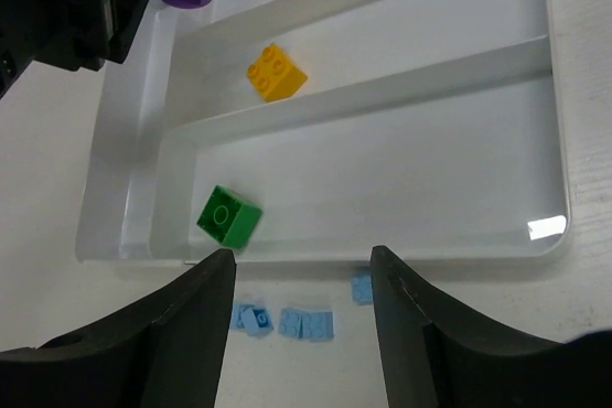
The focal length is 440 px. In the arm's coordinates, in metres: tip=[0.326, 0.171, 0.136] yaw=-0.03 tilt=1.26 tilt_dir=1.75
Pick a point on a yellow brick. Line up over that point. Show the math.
Yellow brick: at (275, 75)
Going straight down, the gripper lands at: (420, 289)
Offset right in the picture ≈ -0.078 m
Offset up in the picture ≈ 0.149 m
Picture right, in the arm's axes = (cos(yaw), sin(yaw)) = (cos(-0.03), sin(-0.03)) = (1.000, -0.030)
Picture up, in the arm's axes = (-sin(yaw), cos(yaw)) = (0.030, 1.000)
Move = offset right × picture right + offset up × picture up = -0.078 × (1.000, -0.030) + 0.149 × (0.030, 1.000) = (-0.074, 0.151) m
New position = tip + move = (0.326, 0.171) + (-0.074, 0.151) = (0.252, 0.322) m
Length of the move = √((-0.074)² + 0.151²) = 0.168 m
Lined up before the move (within 0.02 m)? 0.168 ≥ 0.02, so no
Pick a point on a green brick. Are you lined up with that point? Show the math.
Green brick: at (228, 218)
Going straight down, the gripper lands at: (420, 289)
Offset right in the picture ≈ -0.118 m
Offset up in the picture ≈ 0.053 m
Picture right, in the arm's axes = (cos(yaw), sin(yaw)) = (cos(-0.03), sin(-0.03)) = (1.000, -0.030)
Picture up, in the arm's axes = (-sin(yaw), cos(yaw)) = (0.030, 1.000)
Move = offset right × picture right + offset up × picture up = -0.118 × (1.000, -0.030) + 0.053 × (0.030, 1.000) = (-0.116, 0.057) m
New position = tip + move = (0.326, 0.171) + (-0.116, 0.057) = (0.210, 0.228) m
Length of the move = √((-0.116)² + 0.057²) = 0.129 m
Lined up (within 0.02 m)? 0.129 ≥ 0.02, so no
